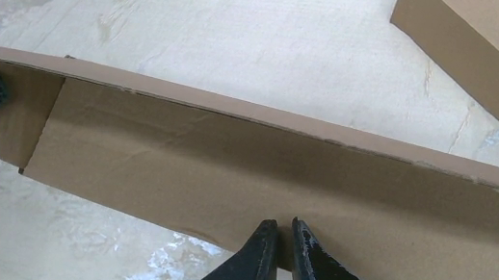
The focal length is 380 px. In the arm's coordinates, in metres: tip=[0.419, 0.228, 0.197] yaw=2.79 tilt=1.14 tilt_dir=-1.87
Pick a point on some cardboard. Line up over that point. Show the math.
Cardboard: pixel (495, 12)
Where the gripper would land: (282, 228)
Error right in the image ≈ 0.147 m
Error up in the image ≈ 0.176 m
Image right, in the arm's axes = (cos(yaw), sin(yaw)) = (cos(2.79), sin(2.79)) = (-0.939, 0.344)
Image up, in the arm's axes = (-sin(yaw), cos(yaw)) = (-0.344, -0.939)
Move = error right × image right + error up × image up = 0.147 × (-0.939, 0.344) + 0.176 × (-0.344, -0.939) = (-0.199, -0.115) m
New position = tip + move = (0.419, 0.228) + (-0.199, -0.115) = (0.220, 0.113) m
Distance to move = √((-0.199)² + (-0.115)²) = 0.230 m
Lined up already (within 0.02 m)? 0.230 ≥ 0.02, so no
